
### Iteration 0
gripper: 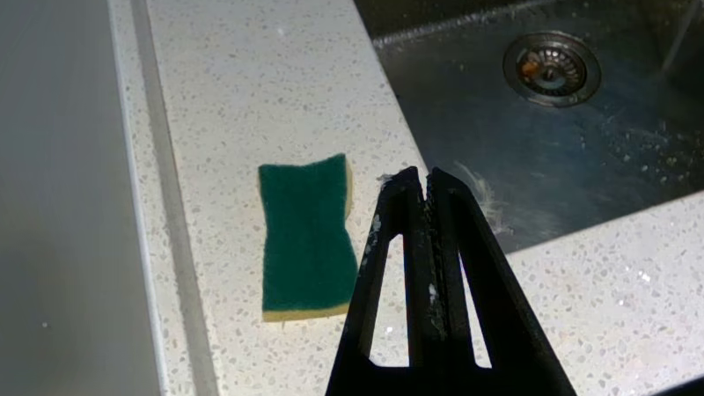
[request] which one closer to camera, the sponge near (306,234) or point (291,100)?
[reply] The sponge near (306,234)
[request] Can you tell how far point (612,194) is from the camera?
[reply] Roughly 61.1 cm
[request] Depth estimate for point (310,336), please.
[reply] Roughly 31.9 cm
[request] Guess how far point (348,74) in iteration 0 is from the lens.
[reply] Roughly 40.8 cm

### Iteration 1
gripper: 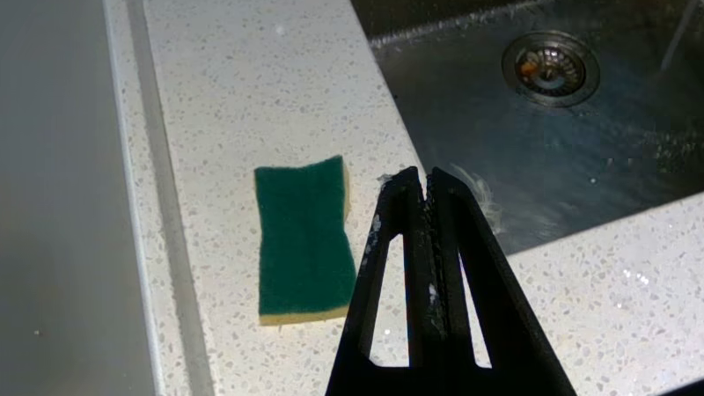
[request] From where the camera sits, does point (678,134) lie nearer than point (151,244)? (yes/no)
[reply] No
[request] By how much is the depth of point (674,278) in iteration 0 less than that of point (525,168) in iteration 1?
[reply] 30.1 cm

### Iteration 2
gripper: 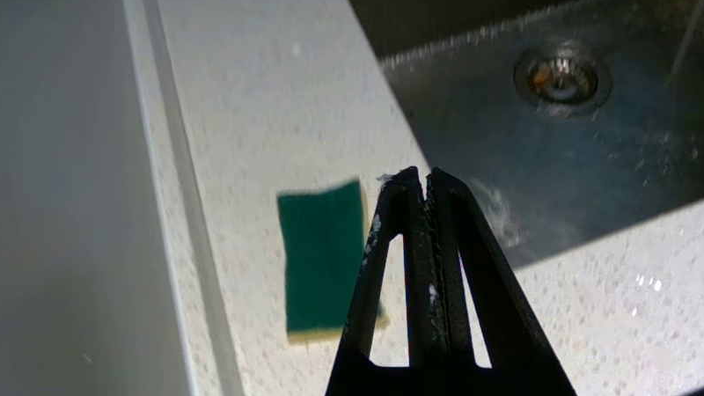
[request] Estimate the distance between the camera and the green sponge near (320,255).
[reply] Roughly 35.9 cm
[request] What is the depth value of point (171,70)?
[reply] Roughly 45.6 cm
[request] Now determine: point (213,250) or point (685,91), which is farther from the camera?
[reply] Point (685,91)
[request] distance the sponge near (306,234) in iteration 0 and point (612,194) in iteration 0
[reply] Roughly 41.2 cm
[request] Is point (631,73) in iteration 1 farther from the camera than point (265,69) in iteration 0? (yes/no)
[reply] Yes
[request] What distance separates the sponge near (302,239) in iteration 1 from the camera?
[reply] Roughly 34.0 cm
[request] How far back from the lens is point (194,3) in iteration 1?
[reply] Roughly 45.2 cm
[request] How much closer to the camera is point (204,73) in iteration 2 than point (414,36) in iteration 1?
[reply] 26.8 cm
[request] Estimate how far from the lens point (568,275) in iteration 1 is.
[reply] Roughly 32.9 cm
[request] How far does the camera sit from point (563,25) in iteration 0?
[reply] Roughly 73.5 cm
